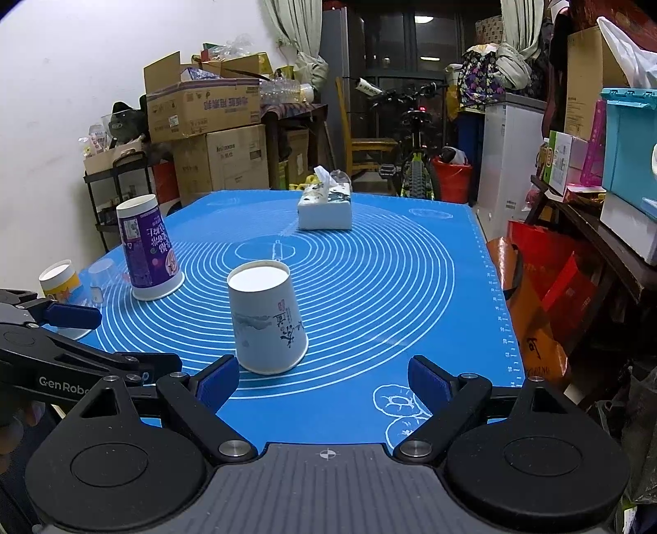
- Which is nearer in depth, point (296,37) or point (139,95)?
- Point (139,95)
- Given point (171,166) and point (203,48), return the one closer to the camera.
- Point (171,166)
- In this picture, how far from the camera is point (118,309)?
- 339 mm
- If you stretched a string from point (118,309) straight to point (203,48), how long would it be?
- 2017 mm
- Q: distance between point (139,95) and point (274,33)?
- 1161 mm
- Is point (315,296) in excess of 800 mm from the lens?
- No
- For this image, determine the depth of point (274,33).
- 1654 mm
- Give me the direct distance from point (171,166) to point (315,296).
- 1232 mm
